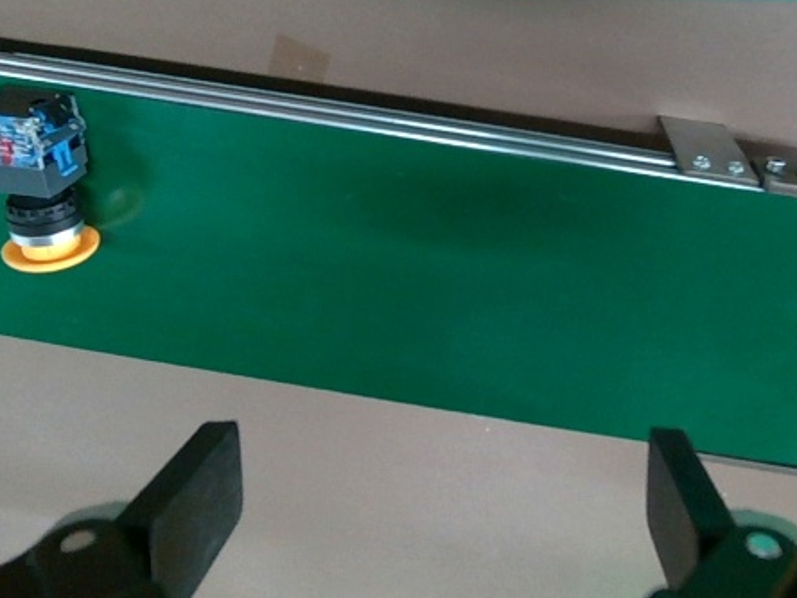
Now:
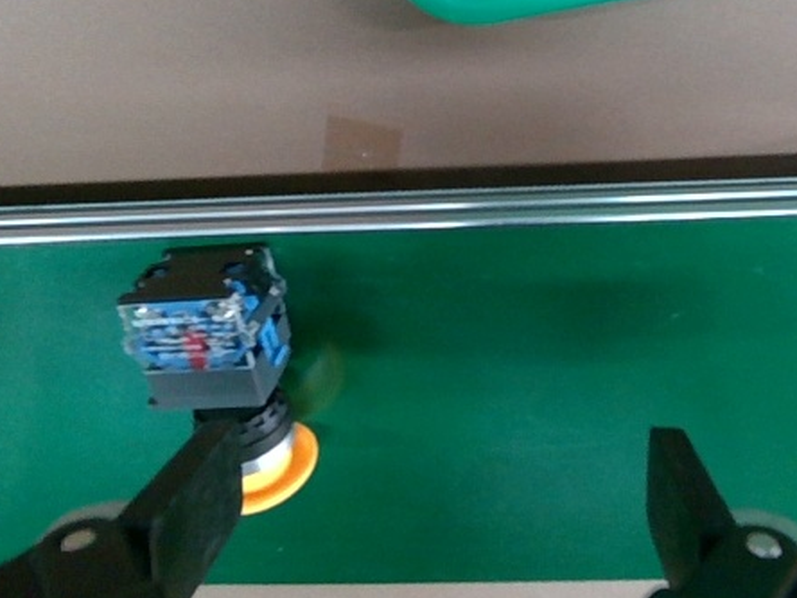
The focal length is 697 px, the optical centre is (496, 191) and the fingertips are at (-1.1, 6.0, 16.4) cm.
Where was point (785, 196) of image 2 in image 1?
[566, 149]
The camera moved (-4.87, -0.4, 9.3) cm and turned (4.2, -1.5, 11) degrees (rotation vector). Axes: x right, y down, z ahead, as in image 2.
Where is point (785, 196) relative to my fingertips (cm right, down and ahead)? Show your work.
Match in image 1: (566, 149)
Lens distortion: small
Corrected for the turn = (566, 149) rotated by (-4.2, 1.5, -11) degrees = (580, 185)
Parallax in x = 580 − 785 = -205 px
Pixels from centre = 580 − 496 = 84 px
Depth = (focal length × move right − pixels from centre × move ahead) / parallax = (697 × (-4.87) − 84 × 9.3) / (-205) = (-3394.39 − 781.2) / (-205) = -4175.59 / (-205) = 20.4 cm
Right of the camera = (x − centre x) × depth / focal length = (785 − 496) × 20.4 / 697 = 8.5 cm
Down from the camera = (y − centre y) × depth / focal length = (196 − 191) × 20.4 / 697 = 0.1 cm
Offset = (right, down, depth) − fingertips = (8.5, 0.1, 20.4) − (-1.1, 6.0, 16.4) = (9.6, -5.9, 4.0) cm
If I closed now, would that point be between the fingertips? no
